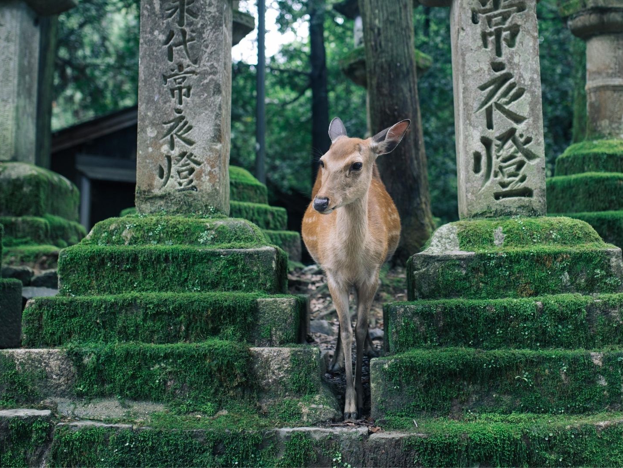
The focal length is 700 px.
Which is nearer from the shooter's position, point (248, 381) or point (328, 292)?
point (248, 381)

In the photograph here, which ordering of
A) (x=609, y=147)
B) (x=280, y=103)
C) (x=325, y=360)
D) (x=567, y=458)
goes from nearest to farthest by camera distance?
(x=567, y=458), (x=325, y=360), (x=609, y=147), (x=280, y=103)

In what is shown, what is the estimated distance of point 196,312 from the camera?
439 cm

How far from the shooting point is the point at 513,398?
404cm

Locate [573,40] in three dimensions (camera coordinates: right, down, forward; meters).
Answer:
(4.13, -3.04, 10.88)

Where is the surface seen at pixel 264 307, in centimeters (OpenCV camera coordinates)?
(-30, 46, 440)

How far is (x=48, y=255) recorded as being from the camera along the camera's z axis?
24.2 feet

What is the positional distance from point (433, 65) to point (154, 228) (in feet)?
33.3

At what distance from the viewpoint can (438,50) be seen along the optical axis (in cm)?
1373

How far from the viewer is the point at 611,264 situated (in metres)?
4.47

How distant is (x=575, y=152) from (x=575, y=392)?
12.9 ft

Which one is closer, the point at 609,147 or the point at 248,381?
the point at 248,381

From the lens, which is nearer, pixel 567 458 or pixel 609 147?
pixel 567 458

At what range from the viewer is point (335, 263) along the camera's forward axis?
15.2 feet

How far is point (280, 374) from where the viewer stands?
4.18 meters

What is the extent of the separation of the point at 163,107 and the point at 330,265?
1.72 m

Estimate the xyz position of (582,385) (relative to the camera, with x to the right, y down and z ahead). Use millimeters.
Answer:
(1586, 883, 4037)

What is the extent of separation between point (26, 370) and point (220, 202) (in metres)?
1.70

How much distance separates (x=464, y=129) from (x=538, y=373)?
1.83m

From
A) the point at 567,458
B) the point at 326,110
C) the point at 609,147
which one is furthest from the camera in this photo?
the point at 326,110

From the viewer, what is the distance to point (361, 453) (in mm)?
3760

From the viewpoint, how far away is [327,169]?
440 centimetres

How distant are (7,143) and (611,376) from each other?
22.1 feet
